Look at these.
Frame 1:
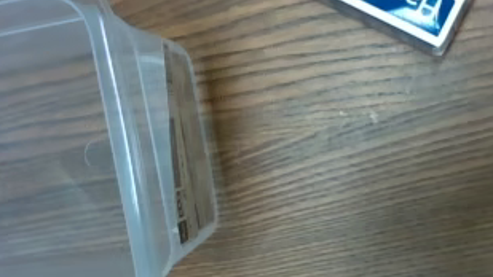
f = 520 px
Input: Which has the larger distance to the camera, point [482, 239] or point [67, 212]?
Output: Point [67, 212].
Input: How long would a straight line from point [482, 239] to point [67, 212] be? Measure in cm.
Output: 24.0 centimetres.
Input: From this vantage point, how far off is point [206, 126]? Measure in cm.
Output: 29.3 centimetres.
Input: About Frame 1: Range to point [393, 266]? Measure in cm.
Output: 26.5 centimetres.
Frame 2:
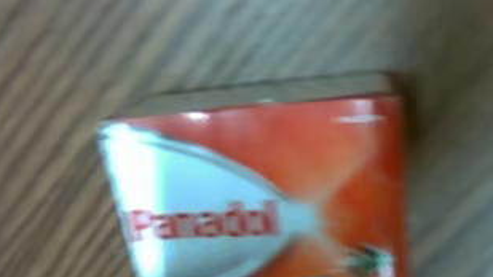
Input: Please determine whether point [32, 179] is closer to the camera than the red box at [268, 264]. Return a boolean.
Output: False
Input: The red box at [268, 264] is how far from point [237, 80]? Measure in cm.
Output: 5.3 centimetres.
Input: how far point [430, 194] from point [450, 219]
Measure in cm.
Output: 1.0 centimetres.
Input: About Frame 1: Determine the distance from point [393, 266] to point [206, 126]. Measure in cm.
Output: 12.7 centimetres.
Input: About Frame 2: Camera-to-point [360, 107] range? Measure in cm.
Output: 11.1 centimetres.
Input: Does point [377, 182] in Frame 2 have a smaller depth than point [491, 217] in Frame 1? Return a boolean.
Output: True
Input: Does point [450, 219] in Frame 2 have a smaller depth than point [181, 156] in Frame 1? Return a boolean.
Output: True
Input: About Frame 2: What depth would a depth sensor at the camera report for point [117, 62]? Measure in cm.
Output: 15.5 centimetres.
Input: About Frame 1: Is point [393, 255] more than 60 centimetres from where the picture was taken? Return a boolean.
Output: False
